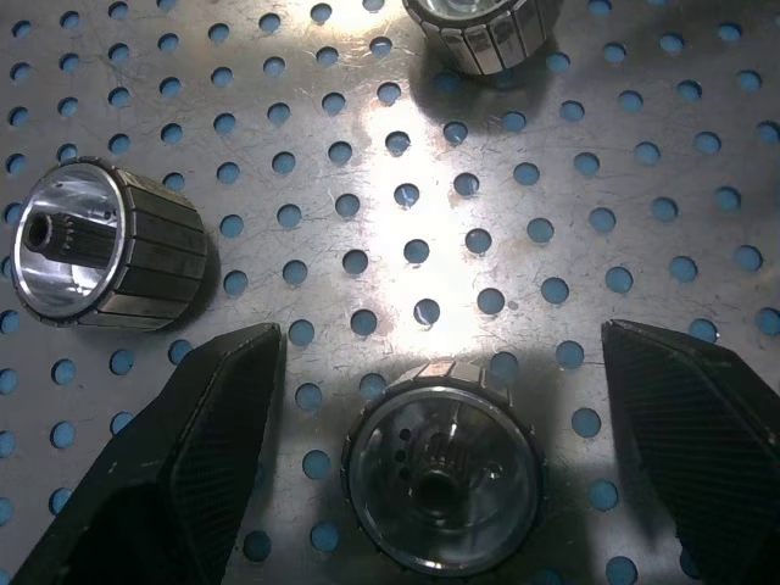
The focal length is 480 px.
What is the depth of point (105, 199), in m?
0.101
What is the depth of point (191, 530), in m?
0.062
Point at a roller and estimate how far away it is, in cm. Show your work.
Position in the image: (441, 468)
Edge pixels: (380, 397), (507, 556)
Size in pixels = sqrt((507 - 380)^2 + (556 - 397)^2) = 203 px
Physical size ≈ 3.5 cm
Distance = focal length * physical size / size in pixels = 480 * 3.5 / 203 = 8.3 cm
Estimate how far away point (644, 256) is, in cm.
10.5
